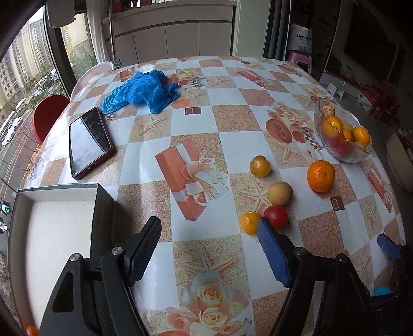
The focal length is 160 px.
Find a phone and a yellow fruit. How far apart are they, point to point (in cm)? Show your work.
Phone: at (87, 142), depth ≈ 19.2 cm
Yellow fruit: at (260, 166), depth ≈ 16.1 cm
Gap in the image plane ≈ 24.5 cm
Depth gap = 19.2 - 16.1 = 3.1 cm
Distance = sqrt(gap in the image plane^2 + depth gap^2) = sqrt(24.5^2 + 3.1^2) = 24.7 cm
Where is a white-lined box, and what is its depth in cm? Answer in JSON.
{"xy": [103, 204], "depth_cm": 12.8}
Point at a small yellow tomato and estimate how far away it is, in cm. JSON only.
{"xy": [249, 223], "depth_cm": 13.2}
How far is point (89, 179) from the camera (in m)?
0.168
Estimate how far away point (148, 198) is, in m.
0.158
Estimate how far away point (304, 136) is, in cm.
21.4
